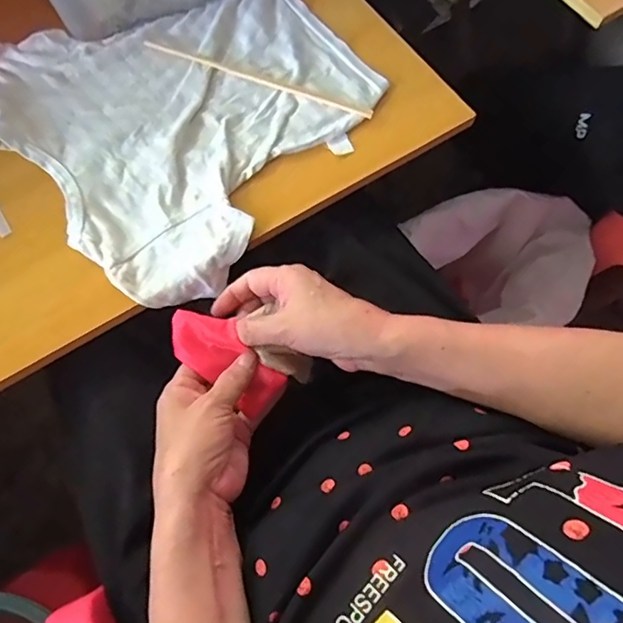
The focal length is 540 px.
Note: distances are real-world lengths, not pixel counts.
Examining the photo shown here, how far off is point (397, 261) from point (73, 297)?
0.904 ft

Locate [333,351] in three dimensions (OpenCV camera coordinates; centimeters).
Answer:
(1.6, 2.9, 38.1)

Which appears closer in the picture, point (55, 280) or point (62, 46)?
point (55, 280)

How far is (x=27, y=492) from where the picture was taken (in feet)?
2.80

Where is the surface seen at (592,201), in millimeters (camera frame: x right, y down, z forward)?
(397, -156, 760)

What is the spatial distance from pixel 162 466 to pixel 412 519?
16.1cm

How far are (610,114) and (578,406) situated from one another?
1.477ft

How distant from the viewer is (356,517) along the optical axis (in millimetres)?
319

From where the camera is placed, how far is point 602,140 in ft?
2.11

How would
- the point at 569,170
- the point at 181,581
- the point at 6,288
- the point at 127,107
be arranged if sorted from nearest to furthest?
the point at 181,581 → the point at 6,288 → the point at 127,107 → the point at 569,170

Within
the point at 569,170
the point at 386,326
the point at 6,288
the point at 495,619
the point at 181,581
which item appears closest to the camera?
the point at 495,619

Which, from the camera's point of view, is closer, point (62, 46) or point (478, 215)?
point (62, 46)

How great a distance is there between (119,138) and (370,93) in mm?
234

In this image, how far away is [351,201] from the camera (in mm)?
485

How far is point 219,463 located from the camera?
0.35 metres

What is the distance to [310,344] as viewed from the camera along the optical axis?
1.260ft

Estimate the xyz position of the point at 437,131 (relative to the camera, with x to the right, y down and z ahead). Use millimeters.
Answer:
(115, -165, 492)

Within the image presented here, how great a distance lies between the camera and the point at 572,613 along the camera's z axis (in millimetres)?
199

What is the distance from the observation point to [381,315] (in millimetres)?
382

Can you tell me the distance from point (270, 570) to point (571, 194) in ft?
2.24

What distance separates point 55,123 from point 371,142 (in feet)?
0.93

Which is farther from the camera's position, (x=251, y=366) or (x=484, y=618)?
(x=251, y=366)

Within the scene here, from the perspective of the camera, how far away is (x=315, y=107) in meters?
0.50
